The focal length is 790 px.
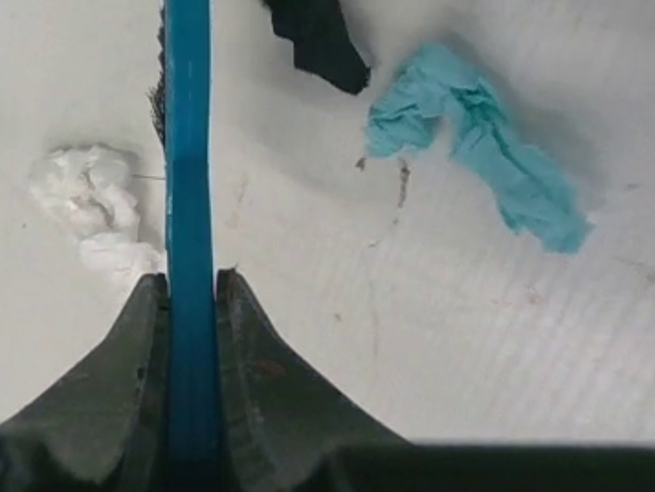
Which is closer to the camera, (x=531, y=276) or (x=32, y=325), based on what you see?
(x=531, y=276)

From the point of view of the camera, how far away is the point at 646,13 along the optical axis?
0.758ft

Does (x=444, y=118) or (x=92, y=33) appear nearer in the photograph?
(x=444, y=118)

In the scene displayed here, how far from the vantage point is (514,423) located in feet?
0.930

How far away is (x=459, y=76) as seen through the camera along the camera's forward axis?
0.251m

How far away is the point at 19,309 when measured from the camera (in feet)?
1.262

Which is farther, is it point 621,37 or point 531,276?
point 531,276

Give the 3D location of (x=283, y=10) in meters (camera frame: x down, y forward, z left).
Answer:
(-0.084, 0.273, 0.016)

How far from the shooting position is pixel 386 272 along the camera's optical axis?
0.288m

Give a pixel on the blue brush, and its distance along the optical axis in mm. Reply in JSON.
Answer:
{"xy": [186, 61], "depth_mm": 121}

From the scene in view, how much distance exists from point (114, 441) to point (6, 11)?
12.58 inches

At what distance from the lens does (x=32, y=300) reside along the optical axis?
378 mm

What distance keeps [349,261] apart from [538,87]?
0.295 feet

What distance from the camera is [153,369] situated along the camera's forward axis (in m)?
0.093

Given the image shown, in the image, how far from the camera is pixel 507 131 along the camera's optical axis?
0.832 feet

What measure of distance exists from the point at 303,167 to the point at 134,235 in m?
0.091

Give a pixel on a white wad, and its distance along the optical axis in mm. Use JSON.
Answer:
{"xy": [90, 191], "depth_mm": 340}

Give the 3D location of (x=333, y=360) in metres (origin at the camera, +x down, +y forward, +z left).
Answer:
(0.043, 0.309, 0.000)

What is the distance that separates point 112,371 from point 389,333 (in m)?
0.210
